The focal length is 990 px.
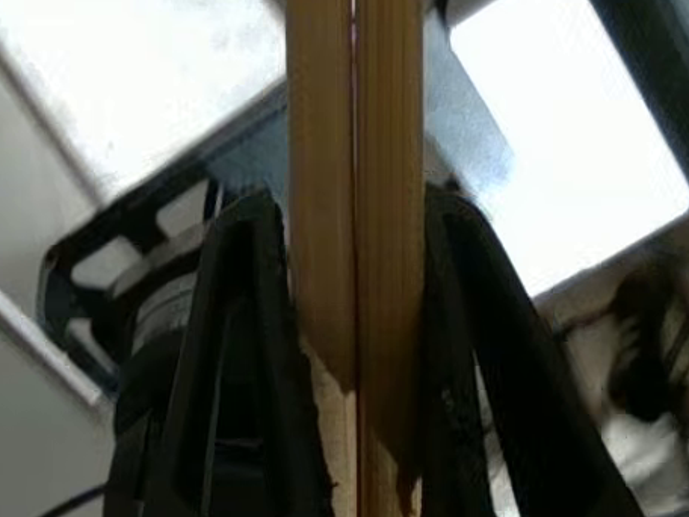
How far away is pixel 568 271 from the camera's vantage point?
0.453m

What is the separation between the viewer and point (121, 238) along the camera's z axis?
44.2 cm

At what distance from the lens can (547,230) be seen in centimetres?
44.1

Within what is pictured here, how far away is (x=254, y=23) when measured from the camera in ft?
4.181

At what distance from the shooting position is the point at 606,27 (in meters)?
0.391

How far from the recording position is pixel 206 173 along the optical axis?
1.437 feet

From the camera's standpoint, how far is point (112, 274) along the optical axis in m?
0.449
